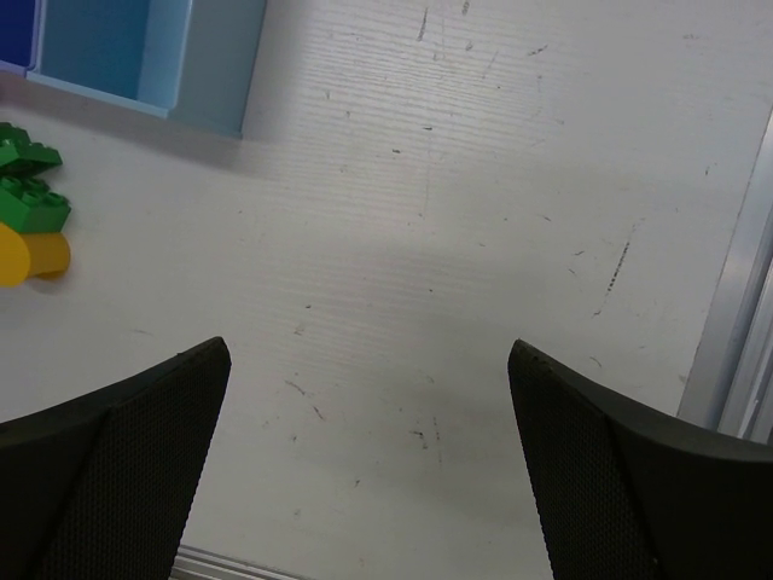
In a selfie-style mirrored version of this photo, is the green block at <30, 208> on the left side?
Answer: No.
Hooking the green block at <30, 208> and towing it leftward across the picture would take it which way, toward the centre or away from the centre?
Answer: Away from the centre.
